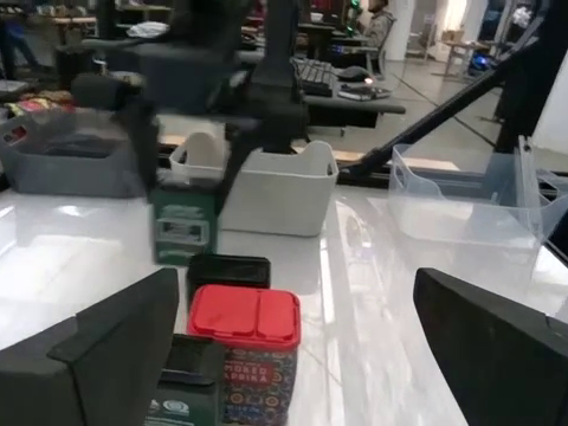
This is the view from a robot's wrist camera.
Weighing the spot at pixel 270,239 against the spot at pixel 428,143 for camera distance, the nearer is the spot at pixel 270,239.
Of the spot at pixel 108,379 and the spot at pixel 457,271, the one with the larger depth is the spot at pixel 457,271.
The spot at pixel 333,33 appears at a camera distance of 131.4 inches.
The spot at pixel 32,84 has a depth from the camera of 132.9 inches.
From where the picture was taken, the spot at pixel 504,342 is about 2.9 inches away.
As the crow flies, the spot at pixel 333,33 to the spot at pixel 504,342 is 143.4 inches.
